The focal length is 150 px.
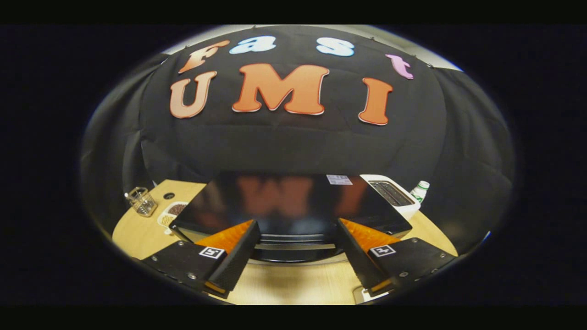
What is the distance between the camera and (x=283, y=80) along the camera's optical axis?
488 millimetres

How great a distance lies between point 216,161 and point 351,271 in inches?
28.55

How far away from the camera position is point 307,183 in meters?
0.316

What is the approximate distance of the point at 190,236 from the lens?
156 millimetres

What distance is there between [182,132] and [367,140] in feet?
2.952

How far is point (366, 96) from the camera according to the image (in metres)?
0.523

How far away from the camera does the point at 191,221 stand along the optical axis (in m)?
0.165

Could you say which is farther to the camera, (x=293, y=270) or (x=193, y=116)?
(x=193, y=116)

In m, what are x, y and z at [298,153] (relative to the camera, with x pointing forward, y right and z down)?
(0.643, 0.004, -0.086)

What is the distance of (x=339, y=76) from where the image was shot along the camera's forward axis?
48.4 cm

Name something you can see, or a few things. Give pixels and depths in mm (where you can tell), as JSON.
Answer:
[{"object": "round wooden table", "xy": [137, 234]}, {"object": "clear glass", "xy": [141, 200]}, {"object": "white slot toaster", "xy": [394, 195], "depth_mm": 362}, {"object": "green cap", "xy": [421, 189], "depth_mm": 342}, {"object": "small white dish", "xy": [164, 219]}, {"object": "black toaster oven", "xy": [293, 201], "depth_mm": 248}]

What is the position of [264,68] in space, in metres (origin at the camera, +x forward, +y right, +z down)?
(0.454, -0.131, -0.468)

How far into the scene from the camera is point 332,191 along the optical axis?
0.939 feet

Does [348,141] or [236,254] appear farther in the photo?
[348,141]

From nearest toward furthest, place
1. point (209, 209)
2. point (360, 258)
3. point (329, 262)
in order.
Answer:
point (360, 258) → point (209, 209) → point (329, 262)

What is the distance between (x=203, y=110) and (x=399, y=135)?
944 mm

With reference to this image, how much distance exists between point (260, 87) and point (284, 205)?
534 millimetres

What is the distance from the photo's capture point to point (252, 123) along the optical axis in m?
0.576
